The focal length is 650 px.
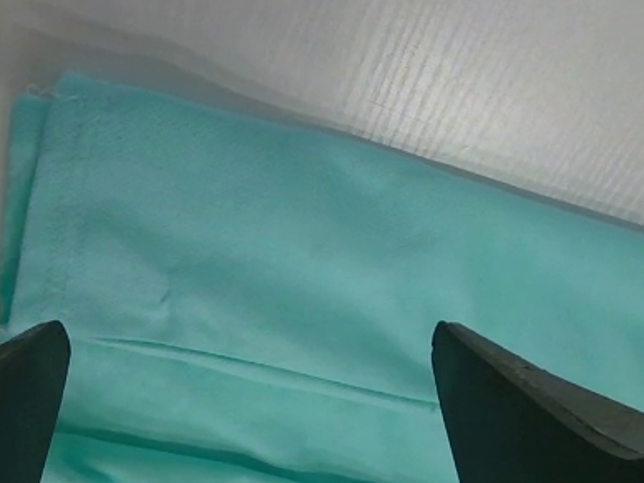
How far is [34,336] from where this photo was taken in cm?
12.6

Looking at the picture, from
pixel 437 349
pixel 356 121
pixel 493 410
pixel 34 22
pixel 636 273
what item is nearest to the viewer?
pixel 493 410

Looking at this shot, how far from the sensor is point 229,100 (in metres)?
0.198

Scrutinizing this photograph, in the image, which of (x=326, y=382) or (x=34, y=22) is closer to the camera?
(x=34, y=22)

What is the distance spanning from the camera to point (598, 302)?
23.6 cm

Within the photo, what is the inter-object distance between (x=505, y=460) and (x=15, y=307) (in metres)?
0.170

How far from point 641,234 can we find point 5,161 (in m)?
0.211

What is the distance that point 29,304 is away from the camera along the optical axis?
212 millimetres

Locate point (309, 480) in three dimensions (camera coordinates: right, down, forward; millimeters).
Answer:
(-5, 94, 257)

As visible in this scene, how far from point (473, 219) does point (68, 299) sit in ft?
0.450

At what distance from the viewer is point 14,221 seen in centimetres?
20.5

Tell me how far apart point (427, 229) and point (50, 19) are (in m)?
0.131

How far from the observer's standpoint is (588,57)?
203 millimetres

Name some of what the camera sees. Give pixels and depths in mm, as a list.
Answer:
- cloth [385,266]: 220 mm

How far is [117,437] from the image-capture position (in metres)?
0.236

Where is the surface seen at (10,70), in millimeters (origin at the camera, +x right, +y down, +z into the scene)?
(-92, -51, 185)

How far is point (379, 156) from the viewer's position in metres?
0.208

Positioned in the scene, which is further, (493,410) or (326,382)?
(326,382)
